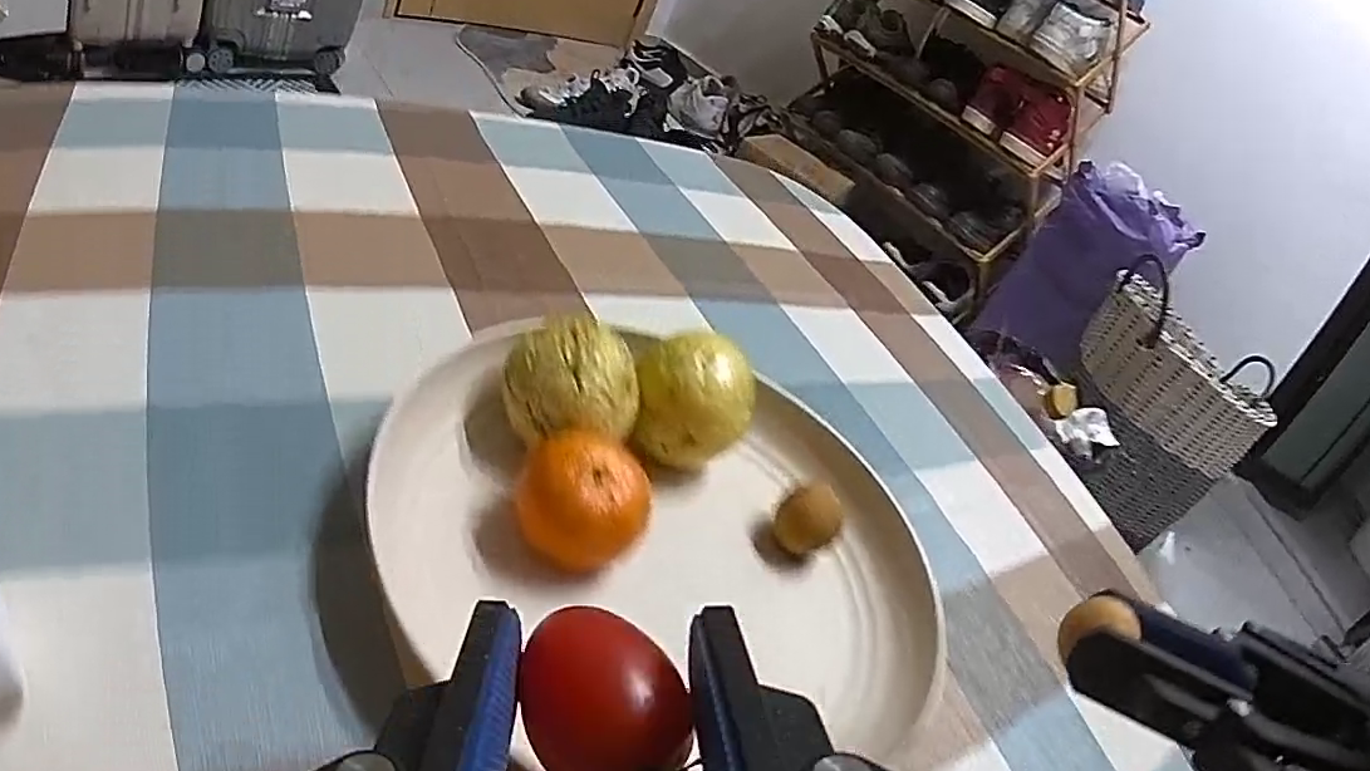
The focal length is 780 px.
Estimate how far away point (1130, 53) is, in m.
1.271
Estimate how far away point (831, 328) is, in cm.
44.2
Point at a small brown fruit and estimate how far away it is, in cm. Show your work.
Position in the image: (808, 516)
Opposite edges: (781, 546), (834, 493)
Apparent size = √((834 − 781)² + (546 − 493)²) = 75 px
Actual size ≈ 2.8 cm
Depth = focal length × actual size ÷ apparent size = 780 × 2.8 ÷ 75 = 29.1 cm
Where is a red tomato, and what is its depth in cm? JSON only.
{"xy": [607, 702], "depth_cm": 11.4}
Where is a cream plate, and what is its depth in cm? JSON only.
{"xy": [425, 520], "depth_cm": 23.0}
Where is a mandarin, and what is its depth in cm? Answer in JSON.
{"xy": [584, 501], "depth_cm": 22.1}
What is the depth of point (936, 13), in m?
1.471
